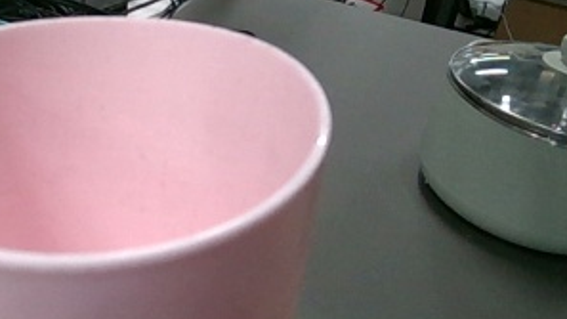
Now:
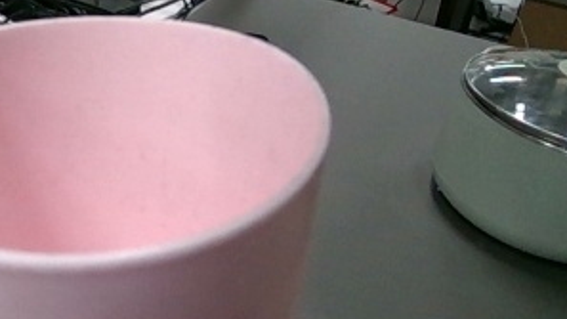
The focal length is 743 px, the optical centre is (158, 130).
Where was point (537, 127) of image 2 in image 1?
[523, 118]
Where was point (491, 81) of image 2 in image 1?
[477, 73]
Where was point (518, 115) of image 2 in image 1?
[504, 107]
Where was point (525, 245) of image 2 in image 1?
[512, 236]
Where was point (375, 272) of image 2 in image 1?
[363, 264]
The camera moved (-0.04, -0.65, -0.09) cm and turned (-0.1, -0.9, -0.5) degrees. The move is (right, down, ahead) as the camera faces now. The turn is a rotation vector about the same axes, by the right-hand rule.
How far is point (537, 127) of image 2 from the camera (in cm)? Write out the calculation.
Same point in image 1: (523, 118)
Lens distortion: small
Corrected for the turn = (523, 118) rotated by (0.1, 0.9, 0.5) degrees = (538, 120)
Parallax in y = 120 - 127 = -7 px, too small to triangulate
Depth ≈ 67.1 cm
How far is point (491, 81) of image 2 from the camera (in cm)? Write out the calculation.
Same point in image 1: (477, 73)
Lens distortion: small
Corrected for the turn = (477, 73) rotated by (0.1, 0.9, 0.5) degrees = (491, 74)
Parallax in y = 74 - 81 = -7 px, too small to triangulate
Depth ≈ 75.2 cm
